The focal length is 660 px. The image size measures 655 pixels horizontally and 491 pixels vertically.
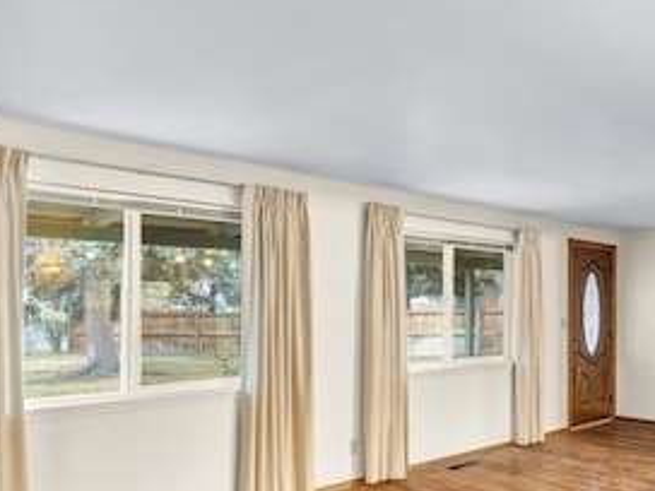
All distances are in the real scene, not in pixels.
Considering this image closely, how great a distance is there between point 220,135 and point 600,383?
559cm

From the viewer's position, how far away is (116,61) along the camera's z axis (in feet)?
8.98

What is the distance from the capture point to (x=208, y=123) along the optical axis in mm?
3554

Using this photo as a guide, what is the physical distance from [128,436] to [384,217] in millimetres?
2433

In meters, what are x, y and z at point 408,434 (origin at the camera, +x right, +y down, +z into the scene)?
(0.69, 1.58, 5.28)

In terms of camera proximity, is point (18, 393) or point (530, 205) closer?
point (18, 393)

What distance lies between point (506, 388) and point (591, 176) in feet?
8.26

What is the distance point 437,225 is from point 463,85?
2993 millimetres

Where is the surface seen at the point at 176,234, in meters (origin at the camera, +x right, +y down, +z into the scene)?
(-0.91, -0.04, 4.31)

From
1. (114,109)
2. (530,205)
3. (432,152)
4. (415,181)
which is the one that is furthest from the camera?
(530,205)

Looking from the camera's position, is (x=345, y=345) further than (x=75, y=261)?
Yes

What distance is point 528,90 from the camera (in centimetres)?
284

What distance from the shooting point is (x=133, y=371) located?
13.3ft

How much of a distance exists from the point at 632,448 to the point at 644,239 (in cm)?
262

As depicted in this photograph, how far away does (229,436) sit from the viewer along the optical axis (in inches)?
171

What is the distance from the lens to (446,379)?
18.8 feet

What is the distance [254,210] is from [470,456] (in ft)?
10.1

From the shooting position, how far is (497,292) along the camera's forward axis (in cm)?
633

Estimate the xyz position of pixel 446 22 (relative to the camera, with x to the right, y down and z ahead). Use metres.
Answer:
(0.41, -0.72, 2.22)

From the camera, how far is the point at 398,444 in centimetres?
508

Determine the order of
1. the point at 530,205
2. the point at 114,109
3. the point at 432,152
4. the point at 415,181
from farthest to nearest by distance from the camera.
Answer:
the point at 530,205 > the point at 415,181 > the point at 432,152 > the point at 114,109

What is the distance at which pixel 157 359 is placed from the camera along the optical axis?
4.18m

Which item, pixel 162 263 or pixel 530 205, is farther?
pixel 530 205
